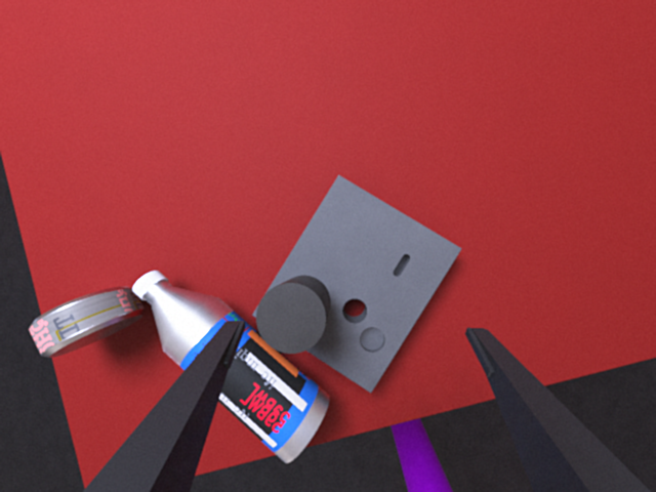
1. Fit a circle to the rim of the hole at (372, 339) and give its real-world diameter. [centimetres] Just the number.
2.5
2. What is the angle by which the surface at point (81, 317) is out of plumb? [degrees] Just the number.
54
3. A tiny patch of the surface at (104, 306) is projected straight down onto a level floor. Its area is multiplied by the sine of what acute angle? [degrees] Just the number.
30
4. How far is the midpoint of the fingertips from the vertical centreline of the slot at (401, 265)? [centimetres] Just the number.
5.7
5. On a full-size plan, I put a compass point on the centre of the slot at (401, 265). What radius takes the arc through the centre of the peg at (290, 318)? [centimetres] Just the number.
10.6
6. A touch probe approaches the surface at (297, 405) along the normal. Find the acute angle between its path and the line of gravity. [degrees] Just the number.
42
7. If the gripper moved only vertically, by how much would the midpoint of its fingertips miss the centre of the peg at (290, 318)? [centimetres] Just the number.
5.0
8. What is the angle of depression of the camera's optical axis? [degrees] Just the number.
86
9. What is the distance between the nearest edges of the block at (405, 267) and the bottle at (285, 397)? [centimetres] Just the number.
1.0
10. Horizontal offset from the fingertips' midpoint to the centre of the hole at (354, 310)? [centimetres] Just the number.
2.7
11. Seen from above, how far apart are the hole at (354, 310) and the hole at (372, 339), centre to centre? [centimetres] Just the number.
3.4
